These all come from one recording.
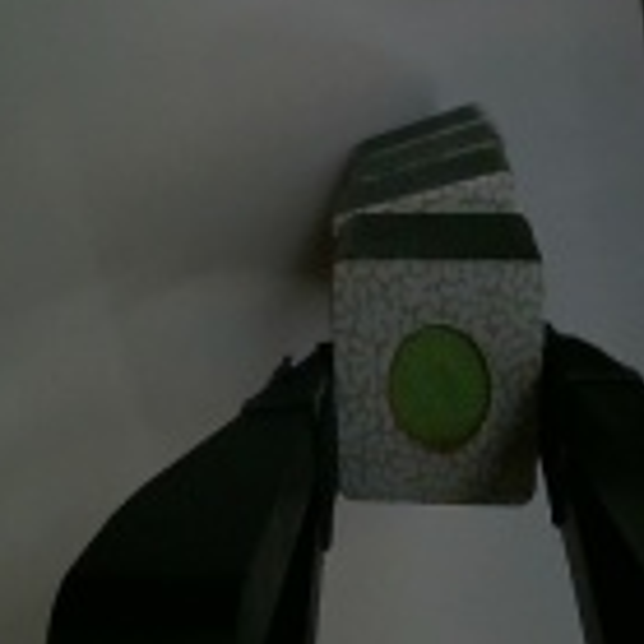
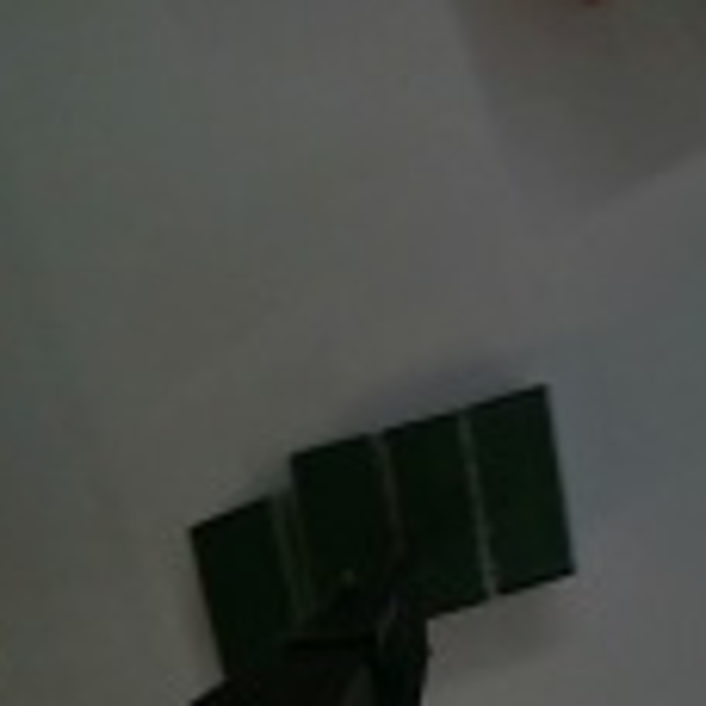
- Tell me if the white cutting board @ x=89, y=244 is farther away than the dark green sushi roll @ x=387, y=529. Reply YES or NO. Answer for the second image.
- YES
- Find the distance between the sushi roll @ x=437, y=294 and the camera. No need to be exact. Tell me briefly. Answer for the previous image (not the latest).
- Roughly 12 cm.
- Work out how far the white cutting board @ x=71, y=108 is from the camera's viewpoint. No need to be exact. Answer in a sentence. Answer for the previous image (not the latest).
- Its depth is about 19 cm.
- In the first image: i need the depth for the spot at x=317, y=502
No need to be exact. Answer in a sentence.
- I'd estimate 12 cm.
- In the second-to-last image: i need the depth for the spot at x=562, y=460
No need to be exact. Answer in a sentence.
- The spot at x=562, y=460 sits about 12 cm away.
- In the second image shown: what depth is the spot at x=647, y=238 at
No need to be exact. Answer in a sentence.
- I'd say 28 cm.
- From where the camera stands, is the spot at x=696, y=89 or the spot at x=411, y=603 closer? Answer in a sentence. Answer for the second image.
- It's the spot at x=411, y=603.
